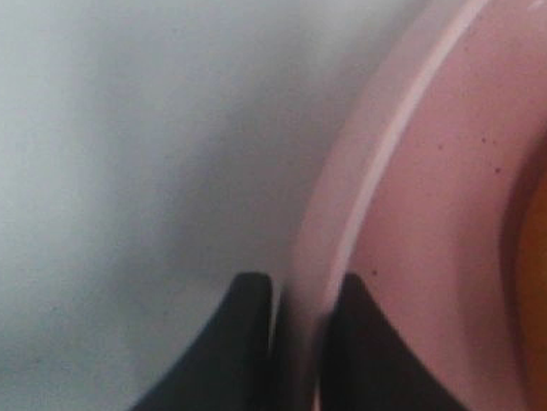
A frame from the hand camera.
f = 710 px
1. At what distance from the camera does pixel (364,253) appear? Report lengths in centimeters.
That's 13.1 cm.
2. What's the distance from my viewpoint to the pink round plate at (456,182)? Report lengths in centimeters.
The camera is 14.1 cm from the pink round plate at (456,182).
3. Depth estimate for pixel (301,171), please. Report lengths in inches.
The camera is 5.7 in from pixel (301,171).
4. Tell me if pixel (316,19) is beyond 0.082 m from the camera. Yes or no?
yes
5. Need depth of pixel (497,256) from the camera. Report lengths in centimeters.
About 14.9 cm from the camera.
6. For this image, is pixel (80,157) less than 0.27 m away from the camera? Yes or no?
yes
